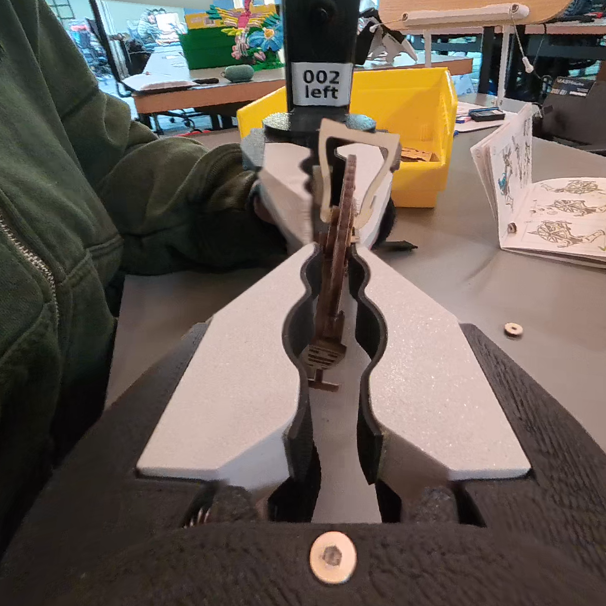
Q1. From the camera's point of view, is the point at (540, 330) or the point at (30, 264) farther away?
(1) the point at (30, 264) (2) the point at (540, 330)
A1. (2) the point at (540, 330)

Q2. Which of the point at (161, 324) and the point at (329, 407) is at the greater distance from the camera?
(1) the point at (161, 324) (2) the point at (329, 407)
A2. (1) the point at (161, 324)

Q3. quick check: the point at (96, 244) or the point at (80, 457) closer to cam?
(1) the point at (80, 457) (2) the point at (96, 244)
A3. (1) the point at (80, 457)

Q4. Compute the depth of the point at (111, 384) in camera coordinates.
(1) 15 centimeters (2) 25 centimeters
A4. (2) 25 centimeters

Q5. Checking: how far is the point at (329, 407) from the point at (540, 330)?
(1) 14 centimeters (2) 27 centimeters
A5. (1) 14 centimeters

